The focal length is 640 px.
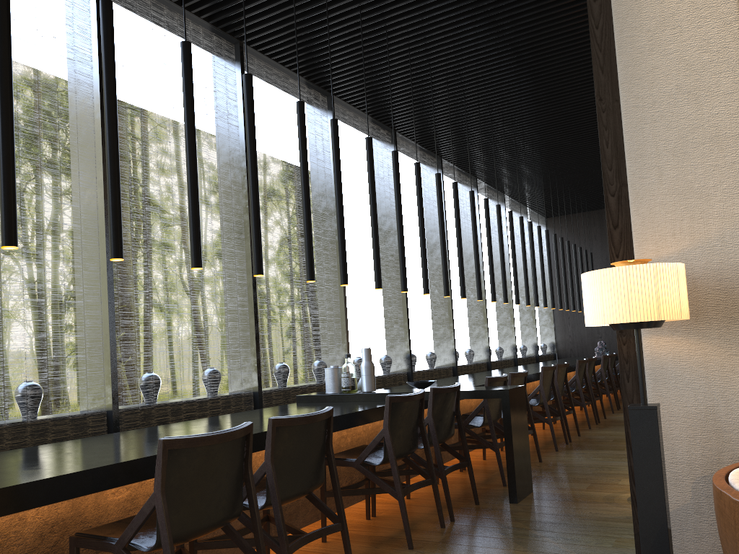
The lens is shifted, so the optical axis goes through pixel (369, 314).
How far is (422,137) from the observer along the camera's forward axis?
28.6 ft

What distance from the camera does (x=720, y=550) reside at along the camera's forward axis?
2575mm

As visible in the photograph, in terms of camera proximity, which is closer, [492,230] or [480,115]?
[480,115]

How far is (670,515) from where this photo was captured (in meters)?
2.67

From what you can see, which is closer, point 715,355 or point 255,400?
point 715,355

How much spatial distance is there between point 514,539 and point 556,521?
0.43 metres

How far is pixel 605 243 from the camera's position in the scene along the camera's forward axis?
14196mm

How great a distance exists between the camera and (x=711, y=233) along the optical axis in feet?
8.58

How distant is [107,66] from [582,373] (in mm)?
6430

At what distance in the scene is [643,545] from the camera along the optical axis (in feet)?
7.89

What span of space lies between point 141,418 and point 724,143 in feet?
12.8

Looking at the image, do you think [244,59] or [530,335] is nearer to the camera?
[244,59]

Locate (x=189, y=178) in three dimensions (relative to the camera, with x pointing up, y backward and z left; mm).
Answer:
(740, -3466, 977)

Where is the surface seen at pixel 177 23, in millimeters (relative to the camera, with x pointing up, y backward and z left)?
(2372, -5198, 1559)

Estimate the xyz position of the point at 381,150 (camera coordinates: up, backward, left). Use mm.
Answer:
(2176, -8450, -157)

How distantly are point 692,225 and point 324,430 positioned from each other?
1822mm

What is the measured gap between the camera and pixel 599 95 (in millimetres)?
2828

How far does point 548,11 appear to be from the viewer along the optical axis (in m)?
5.60

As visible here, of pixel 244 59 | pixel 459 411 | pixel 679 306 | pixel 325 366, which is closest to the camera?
pixel 679 306

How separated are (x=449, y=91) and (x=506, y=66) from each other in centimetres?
77

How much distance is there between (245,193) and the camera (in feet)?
18.7

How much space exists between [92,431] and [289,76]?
407 centimetres

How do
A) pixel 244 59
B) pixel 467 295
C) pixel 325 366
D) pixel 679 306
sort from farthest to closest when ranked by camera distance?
pixel 467 295 > pixel 325 366 > pixel 244 59 > pixel 679 306
